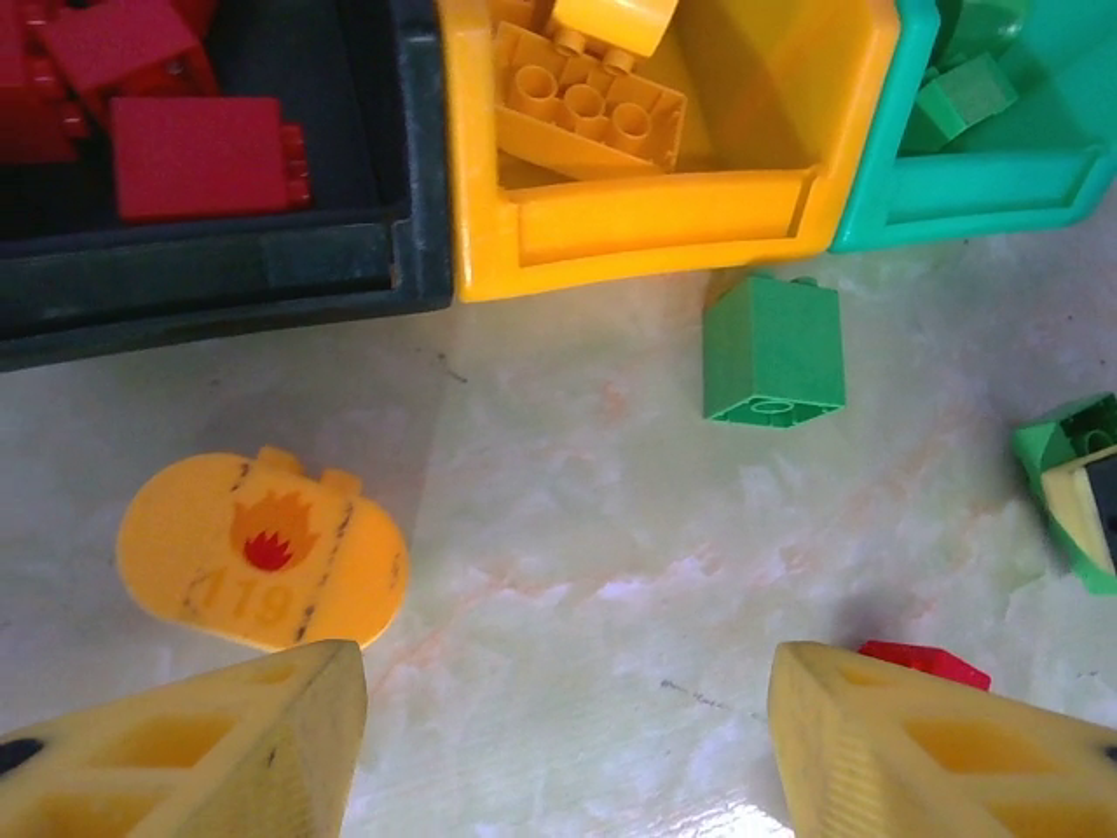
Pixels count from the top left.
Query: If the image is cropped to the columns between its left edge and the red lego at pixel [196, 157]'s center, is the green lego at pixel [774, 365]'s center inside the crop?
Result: no
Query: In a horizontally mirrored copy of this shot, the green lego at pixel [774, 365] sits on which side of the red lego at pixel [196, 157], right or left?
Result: left
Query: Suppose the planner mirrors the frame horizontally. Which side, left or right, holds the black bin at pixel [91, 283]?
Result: right
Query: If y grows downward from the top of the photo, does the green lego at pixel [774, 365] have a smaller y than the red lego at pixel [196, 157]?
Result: no
